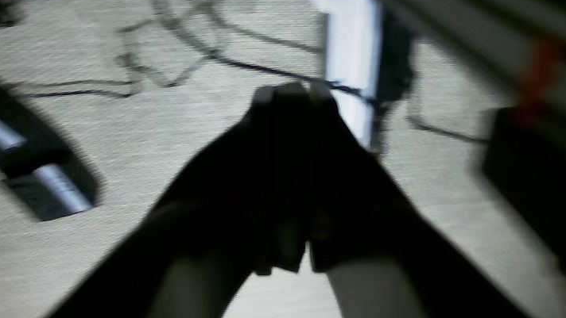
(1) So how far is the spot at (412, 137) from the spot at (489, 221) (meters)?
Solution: 0.293m
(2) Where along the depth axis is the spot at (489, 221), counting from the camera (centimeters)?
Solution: 86.4cm
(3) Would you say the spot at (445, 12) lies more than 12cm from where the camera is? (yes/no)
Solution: yes
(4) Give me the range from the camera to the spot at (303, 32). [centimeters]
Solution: 58.9cm
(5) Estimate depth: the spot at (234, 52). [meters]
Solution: 0.594m
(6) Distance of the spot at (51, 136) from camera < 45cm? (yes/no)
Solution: no
